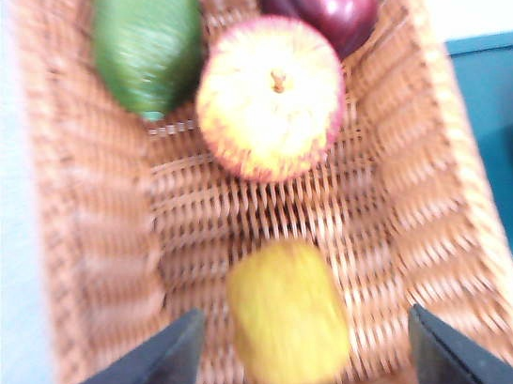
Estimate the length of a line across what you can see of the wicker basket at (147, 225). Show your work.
True size ≈ 20.0 cm
Edge pixels: (40, 215), (496, 215)
Size in pixels = 496 - 40 = 456 px
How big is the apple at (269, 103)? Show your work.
True size ≈ 7.6 cm
Edge pixels: (255, 181), (286, 18)
Size in pixels = sqrt((286 - 255)^2 + (181 - 18)^2) = 166 px
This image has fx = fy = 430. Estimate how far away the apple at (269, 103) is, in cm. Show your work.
Distance = focal length * true size / size in pixels = 430 * 7.6 / 166 = 19.7 cm
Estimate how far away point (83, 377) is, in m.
0.17
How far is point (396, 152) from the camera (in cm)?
23.5
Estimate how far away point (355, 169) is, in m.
0.25
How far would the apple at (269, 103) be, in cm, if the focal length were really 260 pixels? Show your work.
Distance = focal length * true size / size in pixels = 260 * 7.6 / 166 = 11.9 cm
